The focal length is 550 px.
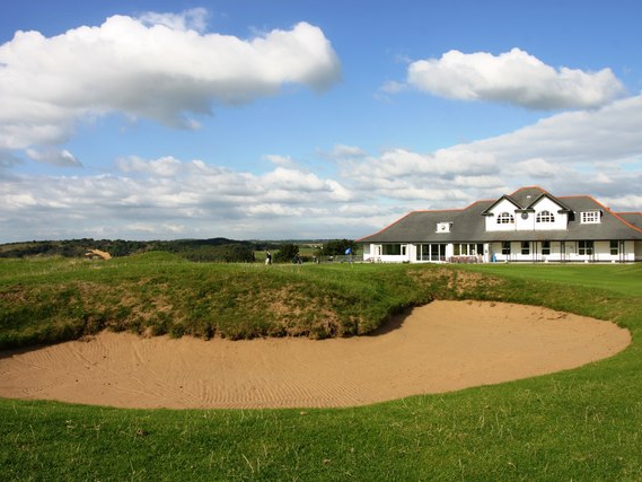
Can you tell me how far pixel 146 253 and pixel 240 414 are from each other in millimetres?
28225

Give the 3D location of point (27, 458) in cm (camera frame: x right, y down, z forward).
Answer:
(-348, 259, 646)

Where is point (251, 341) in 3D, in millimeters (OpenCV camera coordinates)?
(-2081, 2989, 16208)

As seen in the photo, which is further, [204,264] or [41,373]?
[204,264]

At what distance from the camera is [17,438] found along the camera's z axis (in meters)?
6.95

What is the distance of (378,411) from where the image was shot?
8.86m

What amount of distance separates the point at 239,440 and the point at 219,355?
848 cm

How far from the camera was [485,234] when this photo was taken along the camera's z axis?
63.9 metres

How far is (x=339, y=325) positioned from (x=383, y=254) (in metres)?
52.4

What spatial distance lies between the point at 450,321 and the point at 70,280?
13.9 m

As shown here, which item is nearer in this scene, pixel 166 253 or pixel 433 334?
pixel 433 334

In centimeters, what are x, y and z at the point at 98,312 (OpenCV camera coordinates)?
(-682, 218, 1670)

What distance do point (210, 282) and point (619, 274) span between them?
3010 cm

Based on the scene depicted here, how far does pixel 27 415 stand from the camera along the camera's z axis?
7.93 m

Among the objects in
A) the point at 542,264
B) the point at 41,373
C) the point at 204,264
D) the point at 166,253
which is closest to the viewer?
the point at 41,373

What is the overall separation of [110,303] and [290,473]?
12.6 m

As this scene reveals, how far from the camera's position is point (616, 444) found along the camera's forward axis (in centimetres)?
701

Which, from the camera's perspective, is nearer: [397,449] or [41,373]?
[397,449]

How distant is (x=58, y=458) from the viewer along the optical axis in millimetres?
6487

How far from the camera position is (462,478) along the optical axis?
20.5 ft

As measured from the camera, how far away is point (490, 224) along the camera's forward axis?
65.0 m

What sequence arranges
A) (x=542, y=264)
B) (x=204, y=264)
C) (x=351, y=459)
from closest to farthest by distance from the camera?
(x=351, y=459) → (x=204, y=264) → (x=542, y=264)

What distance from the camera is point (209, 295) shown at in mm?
18121
